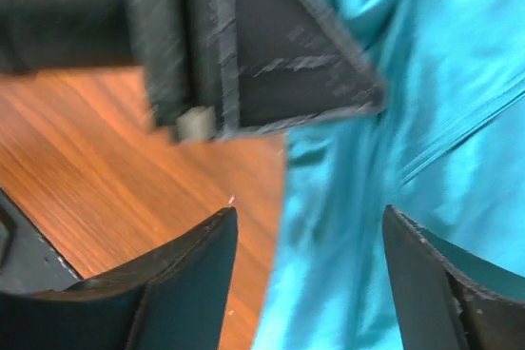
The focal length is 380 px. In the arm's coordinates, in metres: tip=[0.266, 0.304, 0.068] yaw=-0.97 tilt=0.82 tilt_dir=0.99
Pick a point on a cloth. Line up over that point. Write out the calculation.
Cloth: pixel (485, 33)
Going straight down, the gripper lands at: (346, 192)
Gap right in the image ≈ 0.062 m
Gap up in the image ≈ 0.076 m
Image right, in the arm's axes = (cos(yaw), sin(yaw)) = (cos(-0.97), sin(-0.97)) = (0.565, -0.825)
Image up, in the arm's axes = (-sin(yaw), cos(yaw)) = (0.825, 0.565)
Move = gap right × image right + gap up × image up = 0.062 × (0.565, -0.825) + 0.076 × (0.825, 0.565) = (0.098, -0.008) m
New position = tip + move = (0.266, 0.304) + (0.098, -0.008) = (0.364, 0.296) m
Distance to move = √(0.098² + (-0.008)²) = 0.098 m
Lined up already (within 0.02 m)? 0.098 ≥ 0.02, so no
